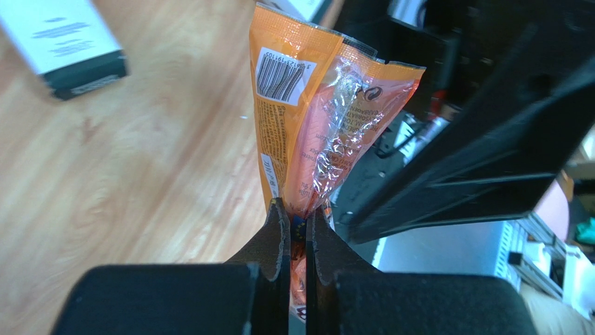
camera-to-point 129,242 distance (cm) ... 25.9
estimated depth of point 32,208 (cm) ... 22.5
farthest of point 270,234 and point 62,186 ... point 62,186
point 62,298 observed depth (cm) ... 23.2
